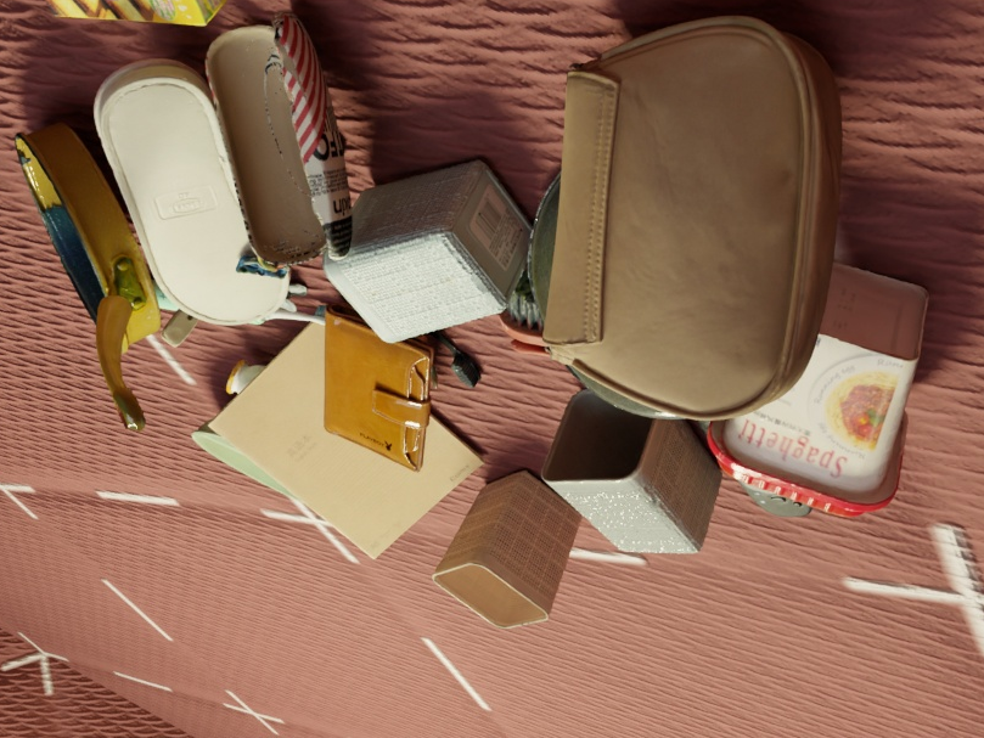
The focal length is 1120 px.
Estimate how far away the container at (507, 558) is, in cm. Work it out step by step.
Edge pixels: (550, 488), (479, 615)
Real size ~ 13.4 cm
Size in the image = sqrt((550 - 479)**2 + (615 - 488)**2) = 145 px
Distance from the camera = focal length * real size / size in the image = 1120 * 13.4 / 145 = 103.5 cm
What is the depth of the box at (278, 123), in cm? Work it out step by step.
Edge pixels: (252, 25), (311, 259)
Real size ~ 15.9 cm
Size in the image = sqrt((311 - 252)**2 + (259 - 25)**2) = 241 px
Distance from the camera = focal length * real size / size in the image = 1120 * 15.9 / 241 = 73.9 cm
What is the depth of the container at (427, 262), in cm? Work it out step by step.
Edge pixels: (328, 279), (529, 225)
Real size ~ 14.5 cm
Size in the image = sqrt((529 - 328)**2 + (279 - 225)**2) = 208 px
Distance from the camera = focal length * real size / size in the image = 1120 * 14.5 / 208 = 78.1 cm
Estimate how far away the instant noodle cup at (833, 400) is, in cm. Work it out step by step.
Edge pixels: (865, 270), (799, 514)
Real size ~ 15.6 cm
Size in the image = sqrt((865 - 799)**2 + (514 - 270)**2) = 253 px
Distance from the camera = focal length * real size / size in the image = 1120 * 15.6 / 253 = 69.1 cm
